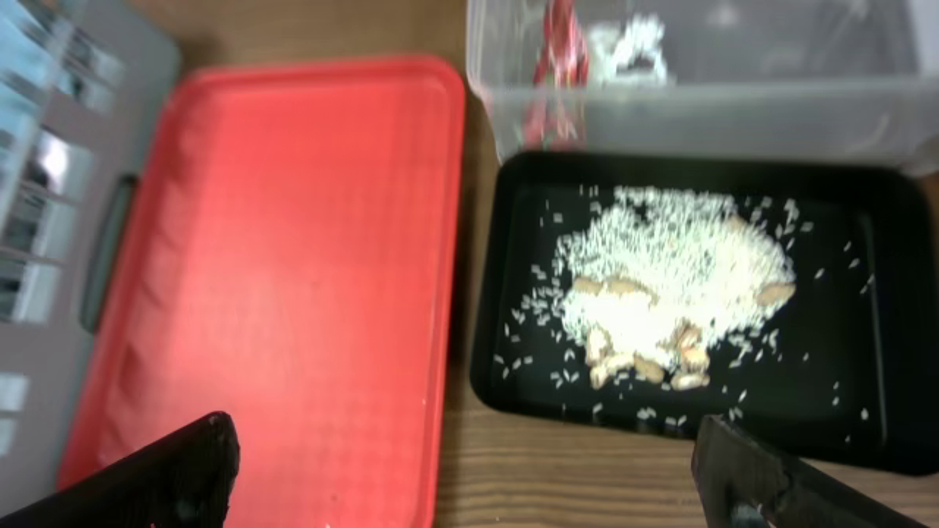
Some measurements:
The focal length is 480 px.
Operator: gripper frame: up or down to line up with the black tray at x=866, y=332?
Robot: The gripper should go down.
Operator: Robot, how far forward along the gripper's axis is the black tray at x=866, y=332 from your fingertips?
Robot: 0.191 meters in the pointing direction.
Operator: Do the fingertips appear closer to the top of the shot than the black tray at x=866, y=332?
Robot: No.
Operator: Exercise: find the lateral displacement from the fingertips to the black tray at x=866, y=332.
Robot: Looks like 0.260 meters right.
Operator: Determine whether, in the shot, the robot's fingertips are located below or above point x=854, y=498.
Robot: In the shot, the robot's fingertips are above point x=854, y=498.
